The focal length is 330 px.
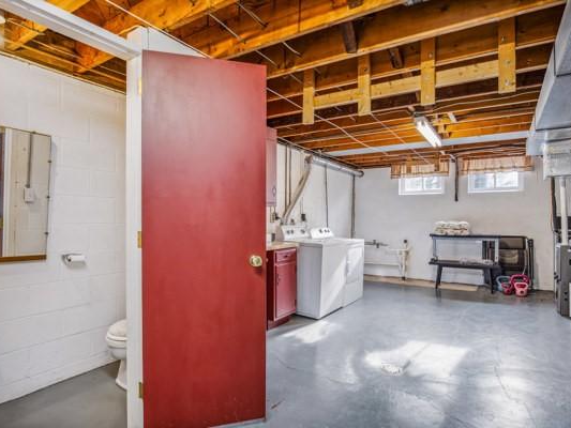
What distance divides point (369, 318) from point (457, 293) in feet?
7.60

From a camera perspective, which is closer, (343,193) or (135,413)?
(135,413)

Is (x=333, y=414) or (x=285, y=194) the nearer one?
(x=333, y=414)

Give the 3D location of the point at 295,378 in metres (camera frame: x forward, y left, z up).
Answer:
(2.60, -0.08, -1.28)

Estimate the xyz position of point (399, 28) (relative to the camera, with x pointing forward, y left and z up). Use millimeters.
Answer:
(2229, -764, 1248)

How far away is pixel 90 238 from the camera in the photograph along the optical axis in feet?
9.13

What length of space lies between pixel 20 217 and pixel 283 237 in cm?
288

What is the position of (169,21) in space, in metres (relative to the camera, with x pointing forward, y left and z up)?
(2.11, 0.72, 1.21)

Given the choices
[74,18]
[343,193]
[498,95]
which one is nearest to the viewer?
[74,18]

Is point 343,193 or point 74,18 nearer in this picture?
point 74,18

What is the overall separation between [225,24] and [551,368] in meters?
3.79

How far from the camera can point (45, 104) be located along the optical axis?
2.51 m

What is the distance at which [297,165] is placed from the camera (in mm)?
5439

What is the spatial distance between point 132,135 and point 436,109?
315 cm

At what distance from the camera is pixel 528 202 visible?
5.86 meters

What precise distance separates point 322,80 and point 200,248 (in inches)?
80.0

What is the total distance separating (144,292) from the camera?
6.01ft

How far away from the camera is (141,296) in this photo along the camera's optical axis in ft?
6.05

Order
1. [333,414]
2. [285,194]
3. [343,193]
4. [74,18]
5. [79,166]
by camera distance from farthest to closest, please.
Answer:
[343,193] > [285,194] > [79,166] > [333,414] > [74,18]

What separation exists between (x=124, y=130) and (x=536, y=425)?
373 centimetres

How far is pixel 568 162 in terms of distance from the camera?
3.61 metres

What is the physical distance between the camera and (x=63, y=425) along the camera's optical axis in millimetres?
2021

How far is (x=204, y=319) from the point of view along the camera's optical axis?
194cm
